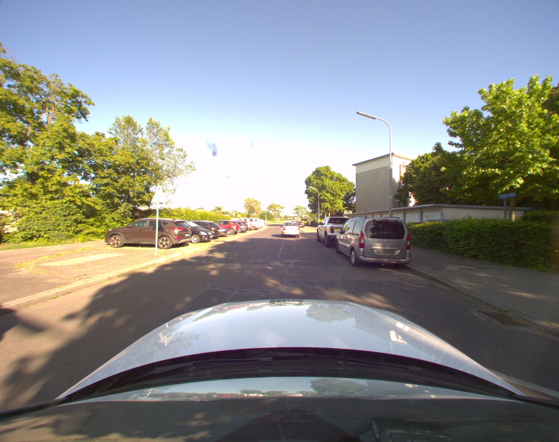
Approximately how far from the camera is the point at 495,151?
8479mm

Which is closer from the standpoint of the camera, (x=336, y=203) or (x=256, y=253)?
(x=256, y=253)

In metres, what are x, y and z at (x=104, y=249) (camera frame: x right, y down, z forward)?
(-8.63, 1.41, 10.08)

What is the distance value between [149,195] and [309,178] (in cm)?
3817

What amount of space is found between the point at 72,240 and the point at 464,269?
1878cm

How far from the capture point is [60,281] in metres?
5.06

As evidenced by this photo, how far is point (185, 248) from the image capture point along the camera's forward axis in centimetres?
1179

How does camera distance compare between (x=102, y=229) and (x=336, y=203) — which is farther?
(x=336, y=203)

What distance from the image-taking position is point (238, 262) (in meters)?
7.98

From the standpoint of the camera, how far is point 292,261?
8166 millimetres

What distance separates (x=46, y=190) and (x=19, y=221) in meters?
1.85

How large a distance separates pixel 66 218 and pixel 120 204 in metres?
5.67

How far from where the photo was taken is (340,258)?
8.98m

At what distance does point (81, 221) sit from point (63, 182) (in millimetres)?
2621

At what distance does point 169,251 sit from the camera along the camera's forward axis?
10059 millimetres

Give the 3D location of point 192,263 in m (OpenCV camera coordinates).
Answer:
(-3.36, 1.60, 7.73)

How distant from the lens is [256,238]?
18.7m

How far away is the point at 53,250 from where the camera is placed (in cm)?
941

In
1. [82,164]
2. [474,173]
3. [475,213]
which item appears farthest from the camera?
[475,213]

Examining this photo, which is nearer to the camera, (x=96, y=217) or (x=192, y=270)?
(x=192, y=270)

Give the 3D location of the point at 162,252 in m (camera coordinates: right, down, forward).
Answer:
(-5.39, 1.44, 9.29)

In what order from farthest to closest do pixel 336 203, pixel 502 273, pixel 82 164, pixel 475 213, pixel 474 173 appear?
pixel 336 203 > pixel 475 213 > pixel 82 164 > pixel 474 173 > pixel 502 273

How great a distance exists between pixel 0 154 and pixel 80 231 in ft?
16.3
